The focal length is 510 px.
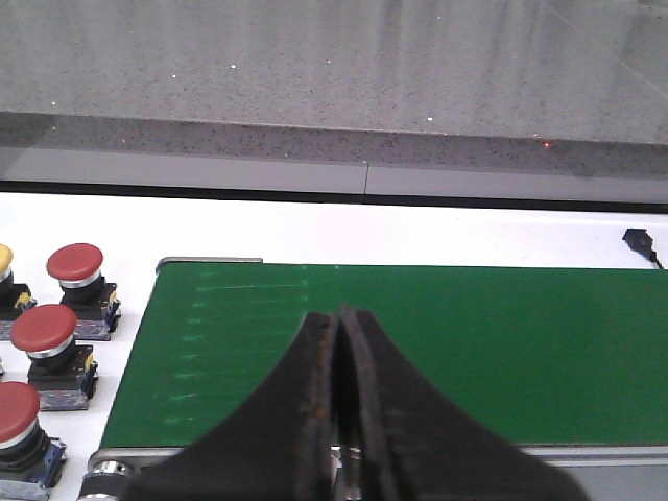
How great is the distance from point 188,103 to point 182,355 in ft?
1.034

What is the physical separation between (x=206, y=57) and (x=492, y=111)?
36.1 cm

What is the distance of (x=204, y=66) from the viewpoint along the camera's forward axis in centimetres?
63.8

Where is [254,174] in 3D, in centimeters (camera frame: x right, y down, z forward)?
(-9.0, -6.0, 57.2)

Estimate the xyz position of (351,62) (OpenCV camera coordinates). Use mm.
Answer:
(22, -223, 688)

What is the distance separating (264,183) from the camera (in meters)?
0.580

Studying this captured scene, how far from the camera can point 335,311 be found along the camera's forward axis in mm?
365

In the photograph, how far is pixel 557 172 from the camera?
0.576 metres

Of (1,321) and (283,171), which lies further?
(283,171)

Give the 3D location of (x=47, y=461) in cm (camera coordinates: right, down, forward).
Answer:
(-17.3, 14.0, 31.2)

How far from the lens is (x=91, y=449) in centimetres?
34.6

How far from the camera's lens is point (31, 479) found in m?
0.305

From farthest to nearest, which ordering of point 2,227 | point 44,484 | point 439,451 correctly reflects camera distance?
point 2,227, point 44,484, point 439,451

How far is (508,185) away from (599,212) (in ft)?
0.387

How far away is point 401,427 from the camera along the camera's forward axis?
0.218 feet

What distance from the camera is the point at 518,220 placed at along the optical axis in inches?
23.10

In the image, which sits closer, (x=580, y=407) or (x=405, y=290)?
(x=580, y=407)

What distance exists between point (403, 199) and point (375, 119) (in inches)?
4.07

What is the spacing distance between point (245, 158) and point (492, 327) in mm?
317

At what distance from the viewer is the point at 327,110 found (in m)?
0.563

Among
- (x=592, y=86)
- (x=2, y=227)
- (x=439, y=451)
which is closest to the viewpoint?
(x=439, y=451)

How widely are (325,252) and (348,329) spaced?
0.422m
